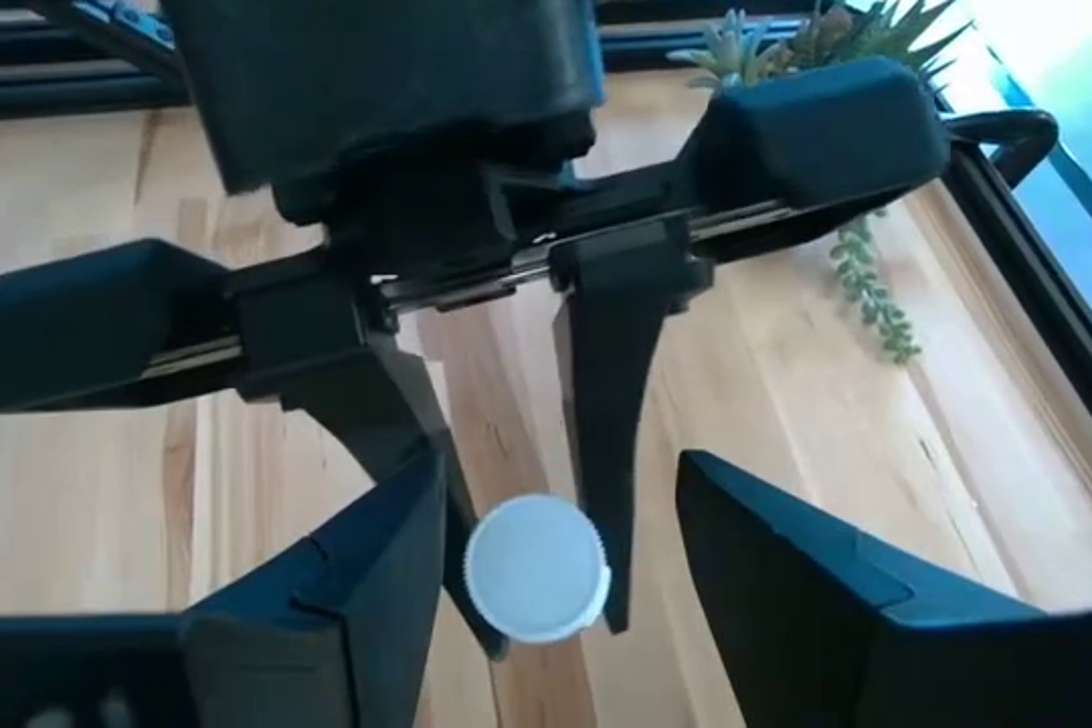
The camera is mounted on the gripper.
How far should the jaws open to grab the white cap?

2.5 cm

